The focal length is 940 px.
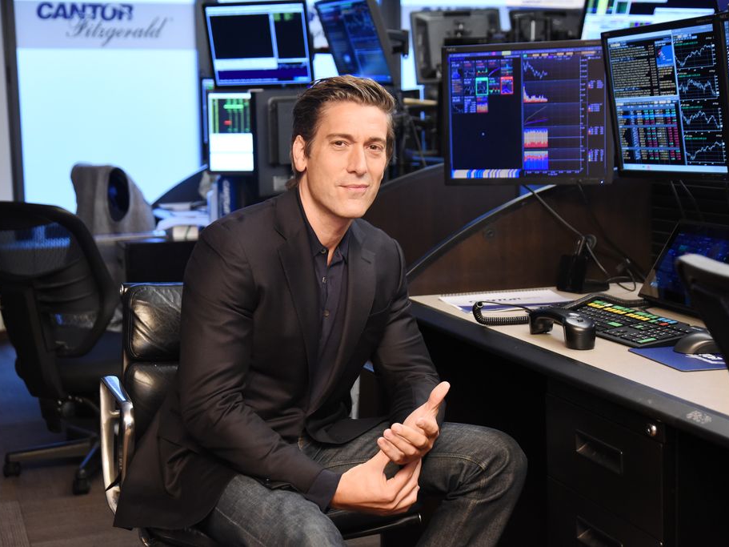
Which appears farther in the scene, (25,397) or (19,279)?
(25,397)

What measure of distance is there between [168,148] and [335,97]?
16.5ft

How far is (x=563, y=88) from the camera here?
248cm

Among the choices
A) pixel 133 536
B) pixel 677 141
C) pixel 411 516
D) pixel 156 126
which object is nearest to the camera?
pixel 411 516

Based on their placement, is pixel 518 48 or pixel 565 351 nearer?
pixel 565 351

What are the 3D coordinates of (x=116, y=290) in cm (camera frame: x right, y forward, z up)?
(-85, 318, -6)

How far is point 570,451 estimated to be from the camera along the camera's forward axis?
1791 millimetres

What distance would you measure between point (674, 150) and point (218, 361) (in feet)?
3.91

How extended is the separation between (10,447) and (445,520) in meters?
2.40

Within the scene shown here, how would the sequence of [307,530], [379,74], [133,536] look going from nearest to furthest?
[307,530], [133,536], [379,74]

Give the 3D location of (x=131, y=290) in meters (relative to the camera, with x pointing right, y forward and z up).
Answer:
(-0.50, 2.01, -0.04)

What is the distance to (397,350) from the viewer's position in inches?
77.4

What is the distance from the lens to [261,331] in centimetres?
177

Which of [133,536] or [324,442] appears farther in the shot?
[133,536]

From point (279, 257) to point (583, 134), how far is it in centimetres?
109

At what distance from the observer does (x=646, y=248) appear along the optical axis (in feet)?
8.55

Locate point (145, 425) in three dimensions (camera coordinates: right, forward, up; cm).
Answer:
(-46, 195, -32)

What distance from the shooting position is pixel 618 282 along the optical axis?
8.36 ft

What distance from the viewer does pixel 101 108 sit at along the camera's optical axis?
21.1ft

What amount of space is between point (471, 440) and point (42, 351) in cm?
176

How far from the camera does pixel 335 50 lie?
4.08m

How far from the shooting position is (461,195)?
316cm

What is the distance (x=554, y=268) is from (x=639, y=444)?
3.51 ft
